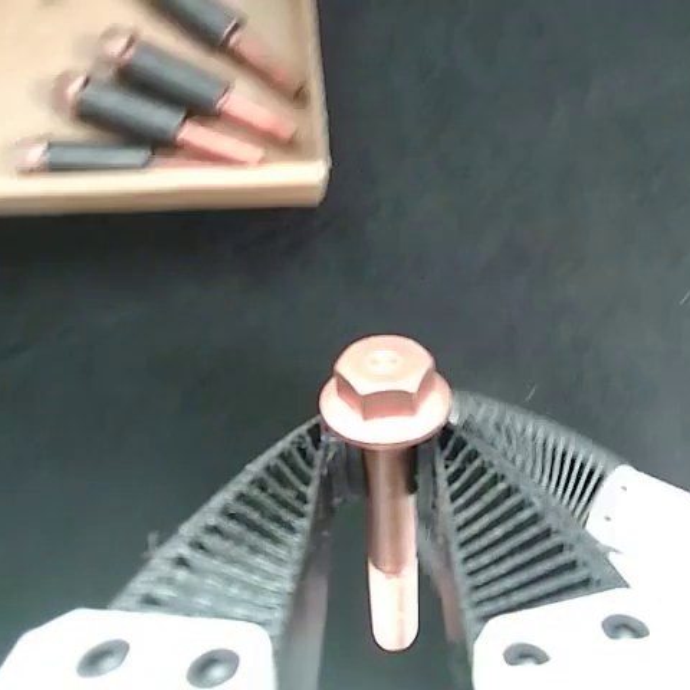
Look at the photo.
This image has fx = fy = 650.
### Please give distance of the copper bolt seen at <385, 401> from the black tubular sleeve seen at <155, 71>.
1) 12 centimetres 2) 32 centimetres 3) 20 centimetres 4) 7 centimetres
3) 20 centimetres

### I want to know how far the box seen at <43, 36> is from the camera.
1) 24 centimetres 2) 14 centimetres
1) 24 centimetres

